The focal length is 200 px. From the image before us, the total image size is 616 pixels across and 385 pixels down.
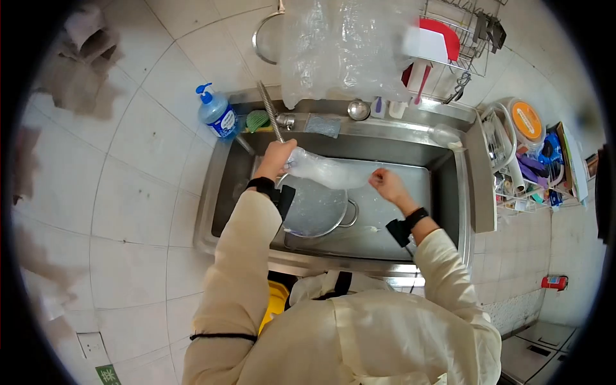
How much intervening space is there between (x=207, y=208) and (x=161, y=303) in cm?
39.1

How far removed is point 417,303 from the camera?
0.221m

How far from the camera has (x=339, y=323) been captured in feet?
0.684

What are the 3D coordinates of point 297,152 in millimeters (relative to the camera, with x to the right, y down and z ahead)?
(-35, -102, 472)

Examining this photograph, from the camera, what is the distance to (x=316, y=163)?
1.663 ft

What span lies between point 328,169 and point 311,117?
10.26 inches

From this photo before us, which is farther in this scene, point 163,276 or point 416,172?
point 416,172

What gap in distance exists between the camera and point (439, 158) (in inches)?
24.67

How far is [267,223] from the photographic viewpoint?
32.1 cm

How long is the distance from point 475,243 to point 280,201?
633 millimetres

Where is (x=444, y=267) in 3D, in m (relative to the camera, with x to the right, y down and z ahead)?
(0.250, 0.136, 0.289)

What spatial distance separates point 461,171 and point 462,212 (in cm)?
14.6

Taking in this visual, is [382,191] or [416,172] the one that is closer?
[382,191]

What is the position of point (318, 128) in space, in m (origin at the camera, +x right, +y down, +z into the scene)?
(0.025, -0.224, 0.648)

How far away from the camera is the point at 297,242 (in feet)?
2.409

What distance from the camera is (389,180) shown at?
0.460 metres

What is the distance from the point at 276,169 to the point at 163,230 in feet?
1.446

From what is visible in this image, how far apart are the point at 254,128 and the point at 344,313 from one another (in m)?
0.634

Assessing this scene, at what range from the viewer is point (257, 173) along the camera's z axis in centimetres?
39.2

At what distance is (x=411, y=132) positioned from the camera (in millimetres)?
610
